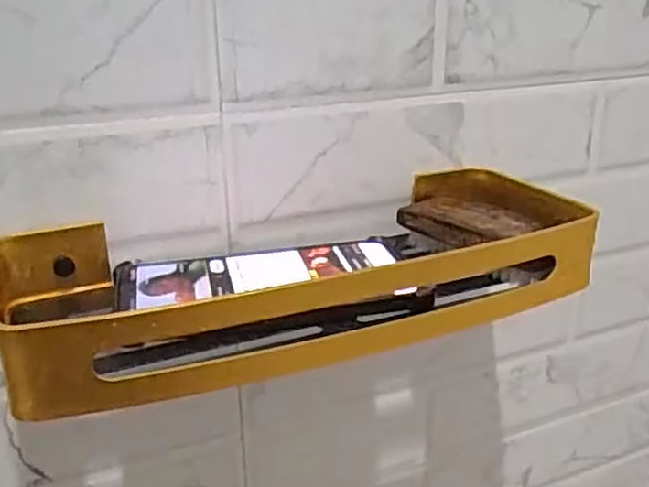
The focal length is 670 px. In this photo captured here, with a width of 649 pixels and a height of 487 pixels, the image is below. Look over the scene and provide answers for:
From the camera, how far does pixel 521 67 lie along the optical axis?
0.469 meters

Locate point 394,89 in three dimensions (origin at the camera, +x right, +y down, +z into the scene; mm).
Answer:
(46, -100, 434)

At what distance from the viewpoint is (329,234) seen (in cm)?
44.2

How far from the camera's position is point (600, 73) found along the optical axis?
500mm

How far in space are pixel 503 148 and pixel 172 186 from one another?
0.801ft

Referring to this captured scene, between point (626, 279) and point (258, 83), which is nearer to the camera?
point (258, 83)

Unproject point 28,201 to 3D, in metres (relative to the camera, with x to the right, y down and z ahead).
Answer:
(-0.160, -0.023, 0.357)

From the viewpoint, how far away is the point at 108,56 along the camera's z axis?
1.152 ft

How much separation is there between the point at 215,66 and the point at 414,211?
0.497 ft

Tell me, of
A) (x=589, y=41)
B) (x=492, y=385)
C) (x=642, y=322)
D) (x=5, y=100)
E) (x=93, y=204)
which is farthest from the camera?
(x=642, y=322)

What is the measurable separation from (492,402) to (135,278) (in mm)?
331

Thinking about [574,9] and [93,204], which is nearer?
[93,204]

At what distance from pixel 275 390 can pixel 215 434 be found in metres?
0.050

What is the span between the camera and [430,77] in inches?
17.38

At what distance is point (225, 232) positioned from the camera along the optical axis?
41.1 cm

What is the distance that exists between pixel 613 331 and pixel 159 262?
0.421 meters

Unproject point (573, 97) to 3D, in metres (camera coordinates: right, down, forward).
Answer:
(0.186, -0.109, 0.501)

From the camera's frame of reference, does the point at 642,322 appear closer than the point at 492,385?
No

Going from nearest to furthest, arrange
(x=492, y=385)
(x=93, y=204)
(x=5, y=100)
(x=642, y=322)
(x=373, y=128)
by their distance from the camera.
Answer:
1. (x=5, y=100)
2. (x=93, y=204)
3. (x=373, y=128)
4. (x=492, y=385)
5. (x=642, y=322)

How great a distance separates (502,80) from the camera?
0.466m

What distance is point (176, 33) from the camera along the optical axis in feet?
1.193

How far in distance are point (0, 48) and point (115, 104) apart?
0.061m

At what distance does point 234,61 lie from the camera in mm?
381
